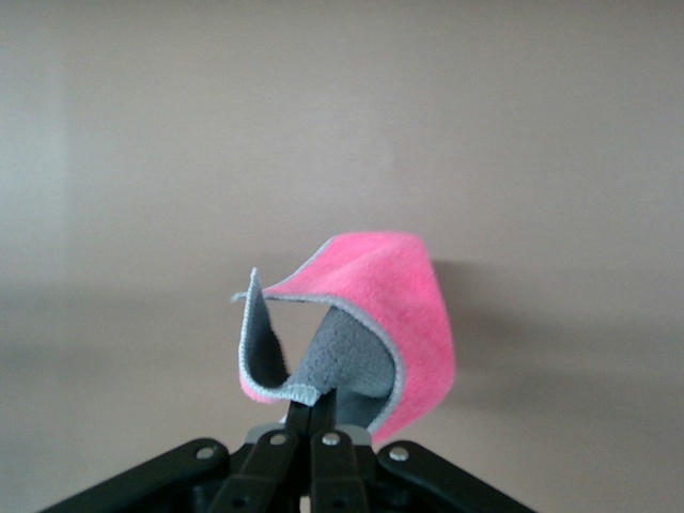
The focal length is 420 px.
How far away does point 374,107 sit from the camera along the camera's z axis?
0.47 m

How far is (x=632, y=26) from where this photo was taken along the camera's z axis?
40.9 centimetres

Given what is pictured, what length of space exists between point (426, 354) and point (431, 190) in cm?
31.2

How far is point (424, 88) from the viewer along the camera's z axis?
46.0 cm

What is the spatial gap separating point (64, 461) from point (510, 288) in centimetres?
67.4

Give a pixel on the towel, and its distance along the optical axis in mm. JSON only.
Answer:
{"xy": [395, 310], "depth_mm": 183}

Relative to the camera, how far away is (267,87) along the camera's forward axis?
1.650 feet

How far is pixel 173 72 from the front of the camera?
531mm

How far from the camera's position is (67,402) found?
0.60m

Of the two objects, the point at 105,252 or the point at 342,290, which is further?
the point at 105,252

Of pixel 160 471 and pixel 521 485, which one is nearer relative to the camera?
pixel 160 471

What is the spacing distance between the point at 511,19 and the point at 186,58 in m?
0.39

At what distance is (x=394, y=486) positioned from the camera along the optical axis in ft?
0.34

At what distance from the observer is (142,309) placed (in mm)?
564

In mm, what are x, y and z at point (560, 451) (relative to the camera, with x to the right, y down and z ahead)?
(238, 214, 452)

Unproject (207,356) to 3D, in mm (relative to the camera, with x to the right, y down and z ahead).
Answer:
(-181, 130, 545)

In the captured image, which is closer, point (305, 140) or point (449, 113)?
point (449, 113)

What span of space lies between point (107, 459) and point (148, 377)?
0.15 meters
